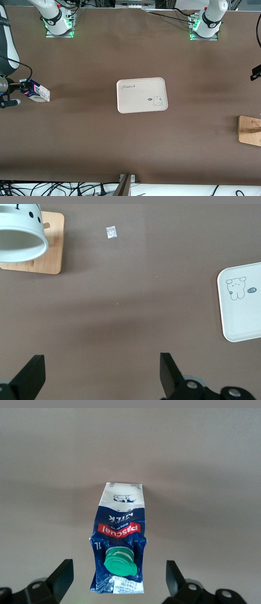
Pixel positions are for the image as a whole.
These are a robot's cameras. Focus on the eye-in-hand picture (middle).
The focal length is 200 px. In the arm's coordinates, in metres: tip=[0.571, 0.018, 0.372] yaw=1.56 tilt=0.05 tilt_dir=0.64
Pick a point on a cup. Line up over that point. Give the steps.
Cup: at (6, 216)
Going straight down, the gripper lands at: (108, 289)
Error right in the image ≈ -0.115 m
Error up in the image ≈ 0.136 m
Image right, in the arm's axes = (cos(yaw), sin(yaw)) = (cos(1.56), sin(1.56)) = (0.011, 1.000)
Image up, in the arm's axes = (-sin(yaw), cos(yaw)) = (-1.000, 0.011)
Move = error right × image right + error up × image up = -0.115 × (0.011, 1.000) + 0.136 × (-1.000, 0.011) = (-0.137, -0.114) m
New position = tip + move = (0.571, 0.018) + (-0.137, -0.114) = (0.434, -0.096) m
Length of the move = √((-0.137)² + (-0.114)²) = 0.178 m
Already lined up (within 0.02 m)? 0.178 ≥ 0.02, so no
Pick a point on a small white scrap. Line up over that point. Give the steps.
Small white scrap: at (111, 232)
Going straight down, the gripper lands at: (108, 289)
Error right in the image ≈ 0.011 m
Error up in the image ≈ 0.155 m
Image right, in the arm's axes = (cos(yaw), sin(yaw)) = (cos(1.56), sin(1.56)) = (0.011, 1.000)
Image up, in the arm's axes = (-sin(yaw), cos(yaw)) = (-1.000, 0.011)
Move = error right × image right + error up × image up = 0.011 × (0.011, 1.000) + 0.155 × (-1.000, 0.011) = (-0.155, 0.013) m
New position = tip + move = (0.571, 0.018) + (-0.155, 0.013) = (0.416, 0.031) m
Length of the move = √((-0.155)² + 0.013²) = 0.156 m
Already lined up (within 0.02 m)? 0.156 ≥ 0.02, so no
